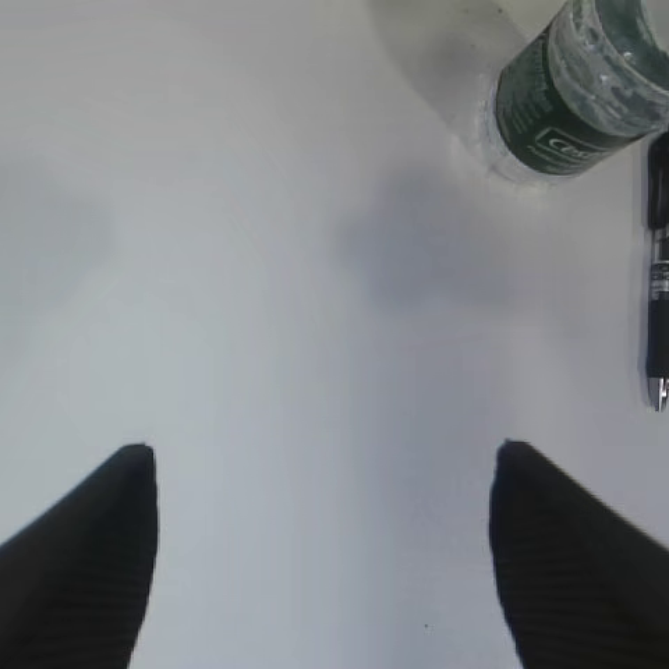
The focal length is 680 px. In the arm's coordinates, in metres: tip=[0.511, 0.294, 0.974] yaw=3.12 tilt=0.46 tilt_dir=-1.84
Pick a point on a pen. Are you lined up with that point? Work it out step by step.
Pen: at (666, 152)
Where the gripper would land: (265, 414)
Error right in the image ≈ 0.197 m
Error up in the image ≈ 0.129 m
Image right, in the arm's axes = (cos(yaw), sin(yaw)) = (cos(3.12), sin(3.12)) = (-1.000, 0.022)
Image up, in the arm's axes = (-sin(yaw), cos(yaw)) = (-0.022, -1.000)
Move = error right * image right + error up * image up = 0.197 * (-1.000, 0.022) + 0.129 * (-0.022, -1.000) = (-0.200, -0.125) m
Goal = tip + move = (0.511, 0.294) + (-0.200, -0.125) = (0.311, 0.169) m
Length of the move = sqrt((-0.200)^2 + (-0.125)^2) = 0.236 m
Lined up (within 0.02 m)? 0.236 >= 0.02, so no
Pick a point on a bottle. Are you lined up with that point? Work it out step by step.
Bottle: at (616, 68)
Where the gripper would land: (265, 414)
Error right in the image ≈ 0.111 m
Error up in the image ≈ 0.123 m
Image right, in the arm's axes = (cos(yaw), sin(yaw)) = (cos(3.12), sin(3.12)) = (-1.000, 0.022)
Image up, in the arm's axes = (-sin(yaw), cos(yaw)) = (-0.022, -1.000)
Move = error right * image right + error up * image up = 0.111 * (-1.000, 0.022) + 0.123 * (-0.022, -1.000) = (-0.114, -0.121) m
Goal = tip + move = (0.511, 0.294) + (-0.114, -0.121) = (0.397, 0.173) m
Length of the move = sqrt((-0.114)^2 + (-0.121)^2) = 0.166 m
Lined up (within 0.02 m)? 0.166 >= 0.02, so no
